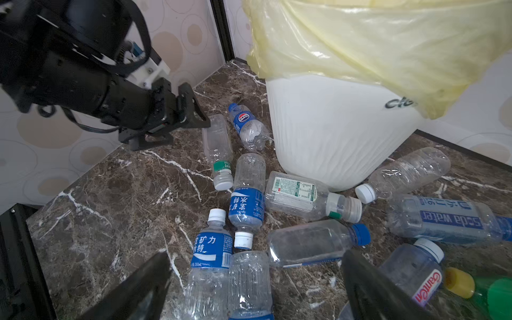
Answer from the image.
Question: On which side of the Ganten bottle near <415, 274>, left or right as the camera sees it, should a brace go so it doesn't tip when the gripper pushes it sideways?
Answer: right

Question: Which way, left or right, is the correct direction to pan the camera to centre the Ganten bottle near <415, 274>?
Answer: right

